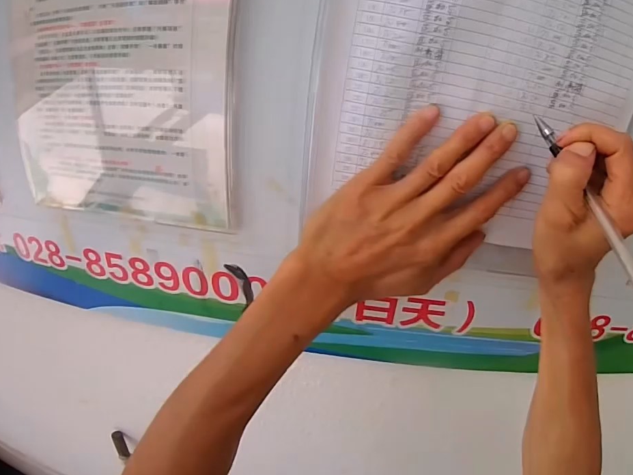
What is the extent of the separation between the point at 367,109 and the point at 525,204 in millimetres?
126

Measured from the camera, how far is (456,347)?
1.211 ft

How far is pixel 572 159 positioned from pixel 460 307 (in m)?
0.181

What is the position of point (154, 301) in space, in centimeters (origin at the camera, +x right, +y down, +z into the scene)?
(-16.8, 6.4, 40.2)

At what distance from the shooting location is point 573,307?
0.245 metres

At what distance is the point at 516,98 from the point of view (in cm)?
22.6

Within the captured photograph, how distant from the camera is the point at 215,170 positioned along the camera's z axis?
29.2cm

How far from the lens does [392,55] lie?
22.5 centimetres

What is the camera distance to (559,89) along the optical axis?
8.54 inches

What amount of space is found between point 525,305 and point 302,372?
24.0 cm

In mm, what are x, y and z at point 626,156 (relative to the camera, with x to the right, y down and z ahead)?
(167, -46, 180)

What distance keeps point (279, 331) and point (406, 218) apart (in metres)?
0.110

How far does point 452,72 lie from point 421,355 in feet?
0.872

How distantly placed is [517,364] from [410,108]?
0.978 feet

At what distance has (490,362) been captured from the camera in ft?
1.264

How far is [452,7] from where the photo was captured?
0.658 feet

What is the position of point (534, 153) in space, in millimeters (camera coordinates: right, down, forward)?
(142, -56, 246)

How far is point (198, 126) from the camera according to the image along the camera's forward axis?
27.4 cm
